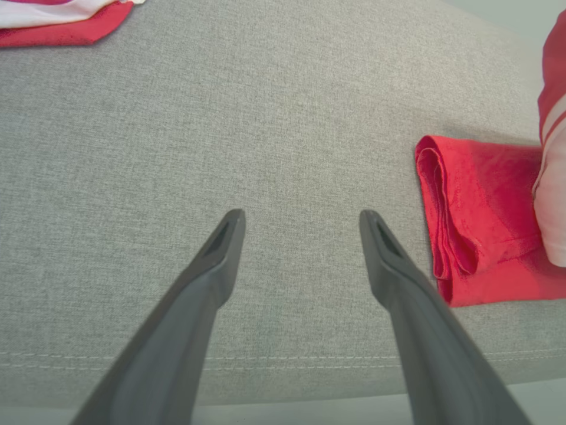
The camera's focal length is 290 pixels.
depth to the garment at (482, 219)	221 mm
depth to the spot at pixel (98, 332)	160 mm
depth to the spot at pixel (145, 272)	171 mm
depth to the spot at pixel (548, 132)	190 mm
depth to the spot at pixel (264, 206)	196 mm
depth to the spot at pixel (66, 155)	175 mm
estimated depth of the spot at pixel (402, 35)	304 mm
distance from camera to the spot at pixel (317, 169)	214 mm
